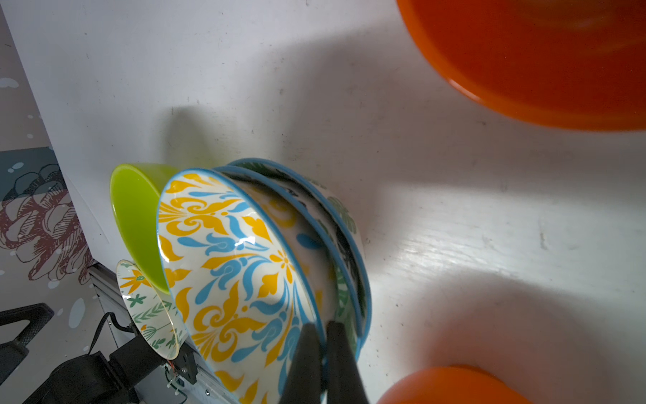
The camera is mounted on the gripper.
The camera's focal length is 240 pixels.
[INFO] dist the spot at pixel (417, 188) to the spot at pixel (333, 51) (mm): 87
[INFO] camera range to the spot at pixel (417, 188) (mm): 136
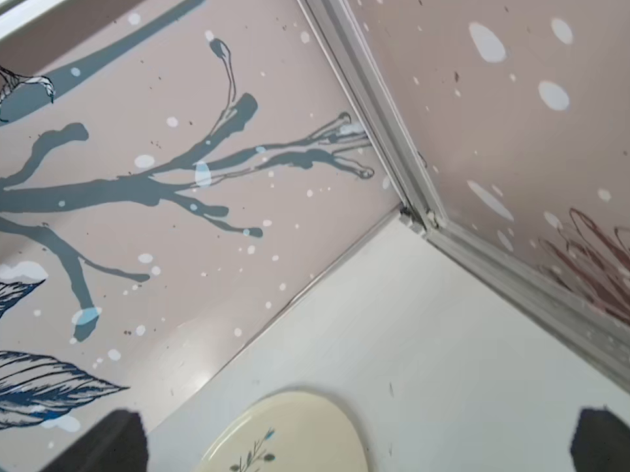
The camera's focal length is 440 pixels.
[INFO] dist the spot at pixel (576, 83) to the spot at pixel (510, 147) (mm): 105
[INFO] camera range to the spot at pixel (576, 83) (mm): 256
